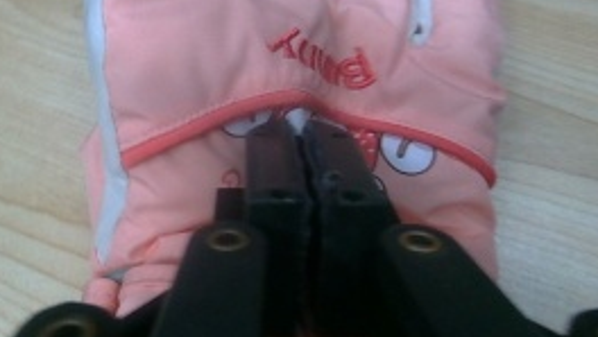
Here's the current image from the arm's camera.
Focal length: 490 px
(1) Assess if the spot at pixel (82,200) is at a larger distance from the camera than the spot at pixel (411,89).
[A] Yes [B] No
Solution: A
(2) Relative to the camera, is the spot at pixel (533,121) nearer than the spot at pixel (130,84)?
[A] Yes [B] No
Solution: B
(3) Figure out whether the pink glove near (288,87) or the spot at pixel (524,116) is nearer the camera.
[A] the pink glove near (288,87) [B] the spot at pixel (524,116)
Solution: A
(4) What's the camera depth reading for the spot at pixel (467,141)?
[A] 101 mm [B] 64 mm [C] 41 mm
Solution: A
